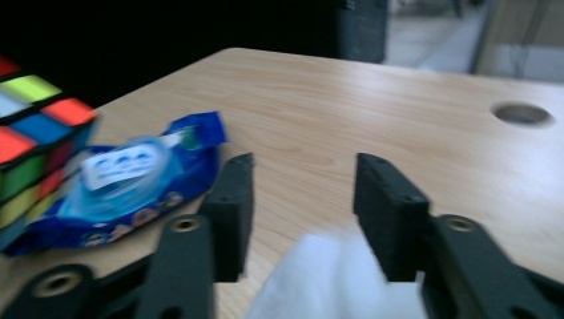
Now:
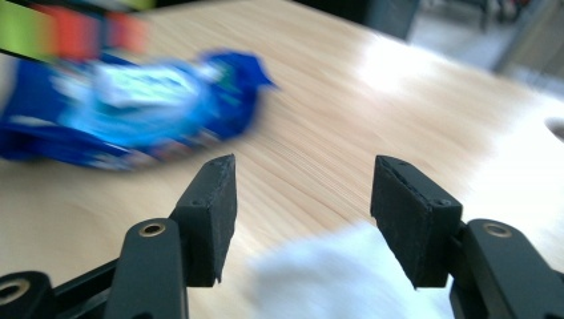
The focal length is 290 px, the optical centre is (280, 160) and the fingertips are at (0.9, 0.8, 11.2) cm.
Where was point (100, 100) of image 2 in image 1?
[86, 188]
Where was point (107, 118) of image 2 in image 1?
[92, 202]
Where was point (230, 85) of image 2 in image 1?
[194, 143]
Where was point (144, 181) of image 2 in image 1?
[125, 246]
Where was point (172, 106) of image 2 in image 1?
[143, 177]
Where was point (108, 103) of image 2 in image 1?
[91, 188]
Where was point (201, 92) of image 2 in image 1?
[166, 157]
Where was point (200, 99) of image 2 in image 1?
[166, 163]
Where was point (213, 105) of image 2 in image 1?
[179, 166]
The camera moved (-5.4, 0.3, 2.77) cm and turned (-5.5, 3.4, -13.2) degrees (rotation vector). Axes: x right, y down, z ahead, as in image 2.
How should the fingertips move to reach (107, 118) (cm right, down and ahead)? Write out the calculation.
Match in image 1: (92, 202)
Lens distortion: small
Corrected for the turn = (92, 202) rotated by (5.5, -3.4, 13.2) degrees = (65, 128)
Parallax in x = 65 - 107 = -42 px
Pixels from centre = 65 - 280 = -215 px
Depth = (focal length × move right - pixels from centre × move ahead) / parallax = (290 × (-5.4) - (-215) × 2.77) / (-42) = (-1566 - (-595.55)) / (-42) = -970.45 / (-42) = 23.1 cm
Right of the camera ≈ -13.9 cm
Down from the camera ≈ -3.4 cm
From the fingertips = (right, down, depth) - fingertips = (-13.9, -3.4, 23.1) - (0.9, 0.8, 11.2) = (-14.8, -4.2, 11.9) cm
Between the fingers? no
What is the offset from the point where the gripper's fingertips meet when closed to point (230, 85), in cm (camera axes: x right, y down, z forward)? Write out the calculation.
Match in image 1: (194, 143)
Lens distortion: small
Corrected for the turn = (194, 143) rotated by (5.5, -3.4, 13.2) degrees = (183, 92)
Parallax in x = 183 - 230 = -47 px
Pixels from centre = 183 - 280 = -97 px
Depth = (focal length × move right - pixels from centre × move ahead) / parallax = (290 × (-5.4) - (-97) × 2.77) / (-47) = (-1566 - (-268.69)) / (-47) = -1297.31 / (-47) = 27.6 cm
Right of the camera = (x - centre x) × depth / focal length = (230 - 280) × 27.6 / 290 = -4.8 cm
Down from the camera = (y - centre y) × depth / focal length = (85 - 160) × 27.6 / 290 = -7.1 cm
From the fingertips = (right, down, depth) - fingertips = (-4.8, -7.1, 27.6) - (0.9, 0.8, 11.2) = (-5.7, -7.9, 16.4) cm
Between the fingers? no
